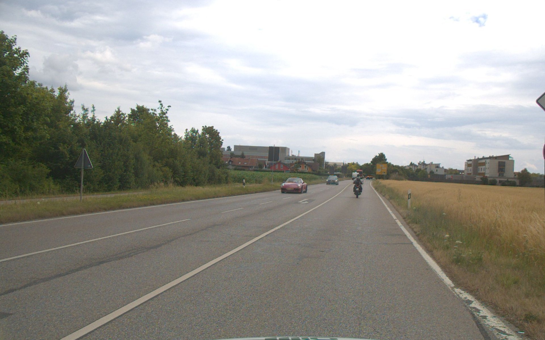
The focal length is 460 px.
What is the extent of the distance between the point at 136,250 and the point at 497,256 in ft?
22.3

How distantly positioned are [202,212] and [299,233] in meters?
6.33

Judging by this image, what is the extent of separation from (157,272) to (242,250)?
2.37 meters

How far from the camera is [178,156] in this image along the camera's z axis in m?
41.9

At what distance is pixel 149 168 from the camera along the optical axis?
36245 millimetres

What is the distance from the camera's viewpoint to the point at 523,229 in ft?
35.0

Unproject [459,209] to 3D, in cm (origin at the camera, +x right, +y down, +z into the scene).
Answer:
(653, 143, 1636)

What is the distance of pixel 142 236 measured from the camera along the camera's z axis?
1063 cm

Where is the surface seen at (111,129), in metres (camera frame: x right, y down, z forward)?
(-11.77, -2.58, 32.50)

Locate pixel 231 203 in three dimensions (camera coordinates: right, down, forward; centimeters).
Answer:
(-224, 173, 2266)

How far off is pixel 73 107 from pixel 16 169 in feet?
27.3

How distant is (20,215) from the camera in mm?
12949

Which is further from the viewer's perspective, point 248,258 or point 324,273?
point 248,258

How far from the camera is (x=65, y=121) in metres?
29.8

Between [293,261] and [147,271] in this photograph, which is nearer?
[147,271]

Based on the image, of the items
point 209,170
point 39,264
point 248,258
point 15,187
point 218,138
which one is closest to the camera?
point 39,264

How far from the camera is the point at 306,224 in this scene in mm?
14251

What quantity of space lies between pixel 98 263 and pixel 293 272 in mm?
3183

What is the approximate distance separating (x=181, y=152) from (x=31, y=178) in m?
18.9

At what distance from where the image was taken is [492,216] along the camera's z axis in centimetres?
1294

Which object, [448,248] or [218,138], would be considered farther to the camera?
[218,138]

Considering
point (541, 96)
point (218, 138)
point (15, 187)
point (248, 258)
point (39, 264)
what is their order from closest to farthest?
point (541, 96) → point (39, 264) → point (248, 258) → point (15, 187) → point (218, 138)

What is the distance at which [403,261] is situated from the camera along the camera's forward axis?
331 inches
